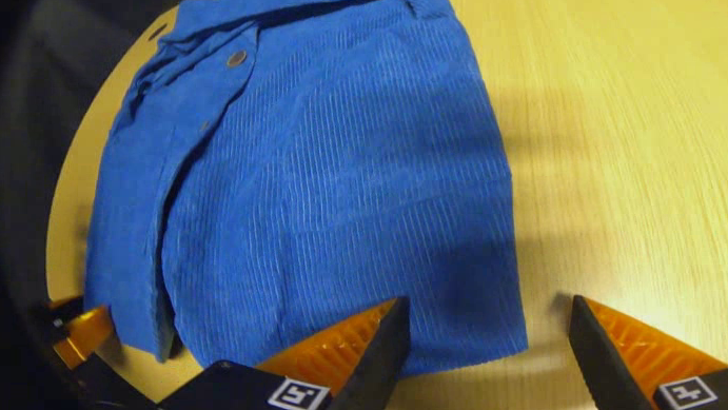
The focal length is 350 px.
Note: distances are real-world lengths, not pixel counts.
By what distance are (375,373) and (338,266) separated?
75mm

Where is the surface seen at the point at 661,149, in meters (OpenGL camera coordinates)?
(0.168, 0.036, -0.136)

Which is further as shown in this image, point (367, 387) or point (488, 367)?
point (488, 367)

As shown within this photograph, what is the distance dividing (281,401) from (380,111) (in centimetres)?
17.7

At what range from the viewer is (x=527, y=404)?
0.393 ft

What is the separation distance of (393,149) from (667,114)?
0.179 meters

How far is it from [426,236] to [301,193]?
0.078 m

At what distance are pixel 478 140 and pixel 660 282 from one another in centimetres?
13.1

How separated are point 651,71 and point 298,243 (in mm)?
269

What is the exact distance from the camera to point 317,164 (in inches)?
7.83

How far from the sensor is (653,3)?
176 millimetres

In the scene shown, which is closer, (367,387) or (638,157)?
(367,387)

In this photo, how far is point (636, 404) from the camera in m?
0.052

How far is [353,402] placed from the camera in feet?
0.267

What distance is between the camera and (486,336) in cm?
13.5

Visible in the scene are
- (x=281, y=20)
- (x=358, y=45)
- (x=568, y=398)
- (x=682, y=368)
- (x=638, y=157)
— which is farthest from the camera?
(x=281, y=20)

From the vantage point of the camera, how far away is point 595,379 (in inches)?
3.38

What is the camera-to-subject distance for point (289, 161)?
20.6 centimetres

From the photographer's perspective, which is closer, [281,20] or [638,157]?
[638,157]

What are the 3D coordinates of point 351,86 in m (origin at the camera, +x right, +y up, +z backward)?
(-0.013, 0.088, -0.215)

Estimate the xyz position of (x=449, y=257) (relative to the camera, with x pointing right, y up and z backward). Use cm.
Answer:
(3.9, -2.8, -15.3)

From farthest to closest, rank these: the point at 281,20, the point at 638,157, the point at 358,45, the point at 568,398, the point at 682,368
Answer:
the point at 281,20
the point at 358,45
the point at 638,157
the point at 568,398
the point at 682,368

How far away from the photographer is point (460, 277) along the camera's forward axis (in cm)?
14.8
